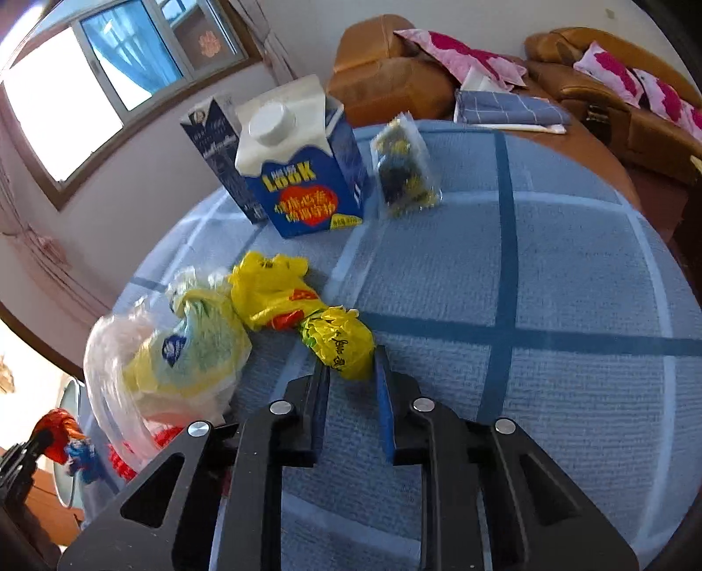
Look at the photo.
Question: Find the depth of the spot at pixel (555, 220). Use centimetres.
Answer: 13.2

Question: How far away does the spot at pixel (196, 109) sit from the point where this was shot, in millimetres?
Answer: 158

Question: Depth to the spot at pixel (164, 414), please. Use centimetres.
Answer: 9.7

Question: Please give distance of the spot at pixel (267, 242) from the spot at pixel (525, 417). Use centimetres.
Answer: 22.2

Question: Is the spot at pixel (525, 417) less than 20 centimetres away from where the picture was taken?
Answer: yes

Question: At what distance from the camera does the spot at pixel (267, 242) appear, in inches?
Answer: 8.9

